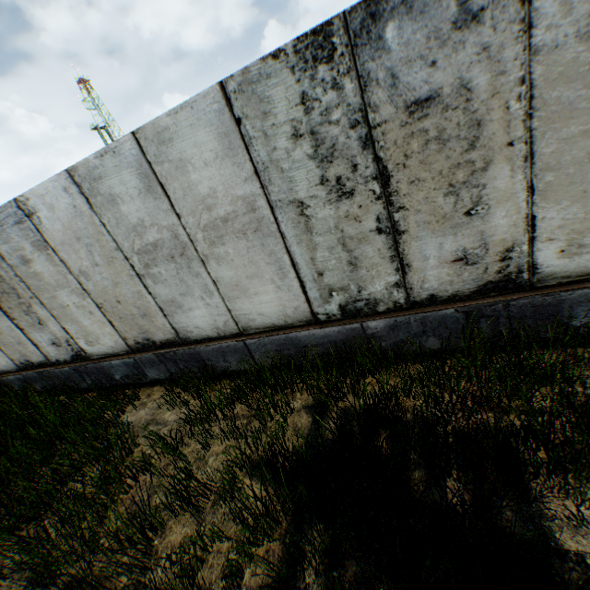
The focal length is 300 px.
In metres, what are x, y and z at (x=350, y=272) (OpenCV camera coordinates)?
(0.68, -0.27, 3.57)

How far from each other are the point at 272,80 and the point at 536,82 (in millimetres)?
2191

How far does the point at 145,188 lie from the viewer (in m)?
3.65

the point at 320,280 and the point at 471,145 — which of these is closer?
the point at 471,145

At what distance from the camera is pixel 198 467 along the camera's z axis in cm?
379

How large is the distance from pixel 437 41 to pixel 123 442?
5.82 m

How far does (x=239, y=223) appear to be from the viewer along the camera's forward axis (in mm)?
3594

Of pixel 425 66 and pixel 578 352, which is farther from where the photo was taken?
pixel 578 352

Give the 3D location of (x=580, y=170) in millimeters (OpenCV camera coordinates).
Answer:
(2469, -1081, 2553)

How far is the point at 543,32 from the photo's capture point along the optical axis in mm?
2191

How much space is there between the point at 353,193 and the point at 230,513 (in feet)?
11.5

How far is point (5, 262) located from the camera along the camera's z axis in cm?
502

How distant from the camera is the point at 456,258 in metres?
3.19

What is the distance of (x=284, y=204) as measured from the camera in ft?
10.9

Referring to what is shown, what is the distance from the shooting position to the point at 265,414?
3.86 m

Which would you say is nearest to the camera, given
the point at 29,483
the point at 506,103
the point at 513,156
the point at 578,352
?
the point at 506,103

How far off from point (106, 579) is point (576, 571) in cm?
408

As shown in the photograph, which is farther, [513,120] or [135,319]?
[135,319]

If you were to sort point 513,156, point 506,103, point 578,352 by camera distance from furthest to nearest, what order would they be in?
point 578,352 > point 513,156 > point 506,103

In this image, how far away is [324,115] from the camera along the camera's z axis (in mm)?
2801

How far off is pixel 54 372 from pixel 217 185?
6119mm

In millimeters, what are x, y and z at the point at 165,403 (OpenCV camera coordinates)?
(-2111, 1766, 4809)

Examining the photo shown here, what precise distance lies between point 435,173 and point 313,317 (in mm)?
2204
